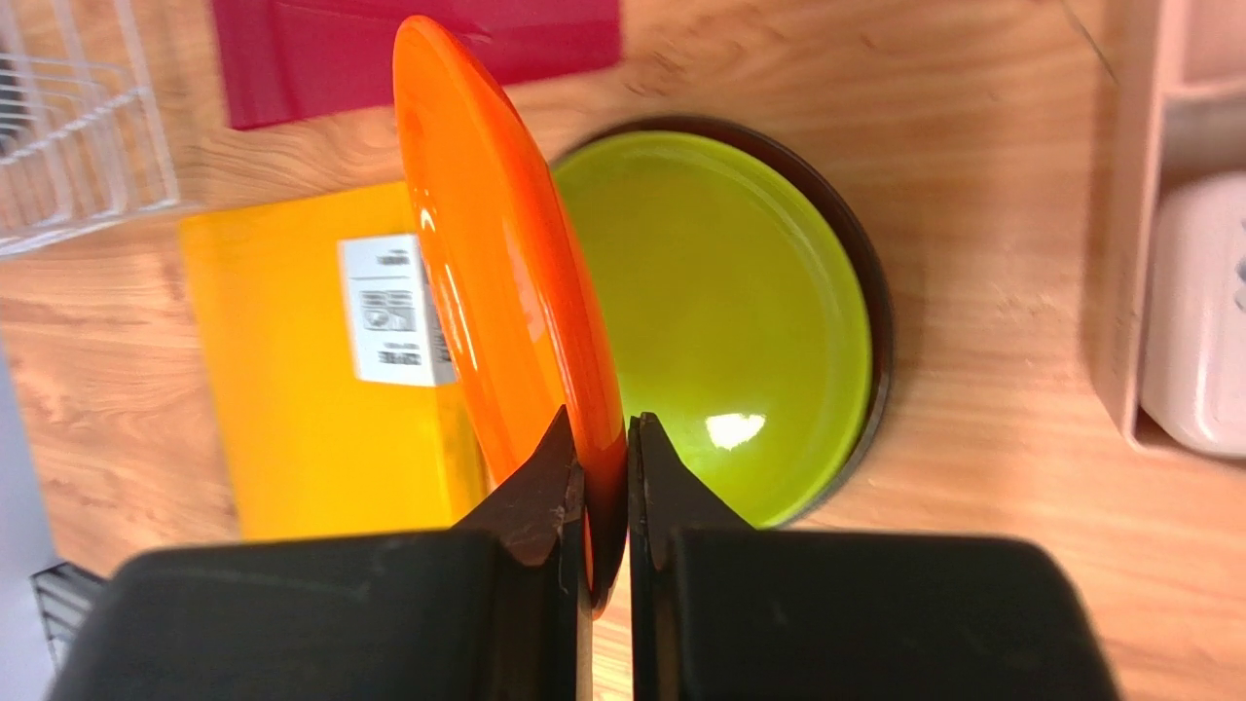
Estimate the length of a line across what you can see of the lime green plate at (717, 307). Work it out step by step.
True span: about 13.4 cm
Opposite edges: (678, 132), (791, 518)
Span in the image = sqrt((791 - 678)^2 + (518 - 132)^2) = 402 px
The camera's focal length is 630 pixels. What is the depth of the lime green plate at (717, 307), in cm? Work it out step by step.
Depth = focal length * true span / span in the image = 630 * 13.4 / 402 = 21.0 cm
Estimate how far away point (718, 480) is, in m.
0.227
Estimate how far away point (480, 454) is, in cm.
31.4
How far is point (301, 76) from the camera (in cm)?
32.1
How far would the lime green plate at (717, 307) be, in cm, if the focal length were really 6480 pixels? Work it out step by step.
Depth = focal length * true span / span in the image = 6480 * 13.4 / 402 = 216.0 cm
